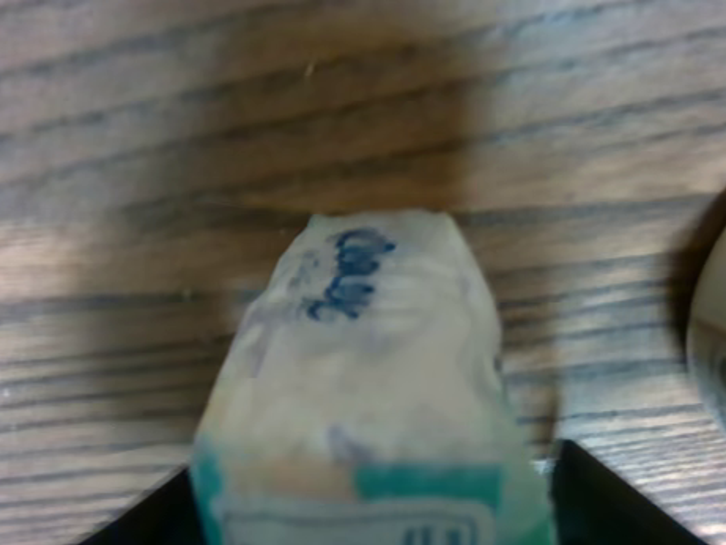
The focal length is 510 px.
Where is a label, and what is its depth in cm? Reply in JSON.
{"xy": [421, 533], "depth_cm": 5.5}
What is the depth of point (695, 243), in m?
0.084
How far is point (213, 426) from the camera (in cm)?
6.1
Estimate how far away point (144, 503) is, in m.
0.067
